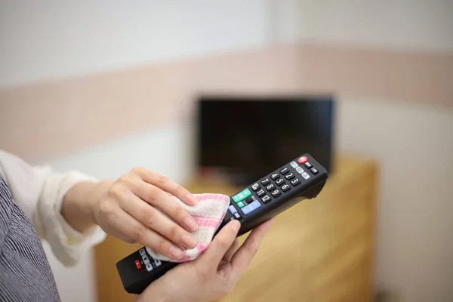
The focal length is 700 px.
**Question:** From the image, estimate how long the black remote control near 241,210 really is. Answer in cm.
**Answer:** About 20.4 centimetres, I think.

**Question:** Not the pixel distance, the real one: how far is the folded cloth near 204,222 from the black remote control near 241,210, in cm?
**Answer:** About 3.8 centimetres apart.

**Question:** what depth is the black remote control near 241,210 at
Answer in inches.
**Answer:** 24.3 inches or so.

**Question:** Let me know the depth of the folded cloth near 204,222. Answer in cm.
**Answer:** It's about 59.8 centimetres away.

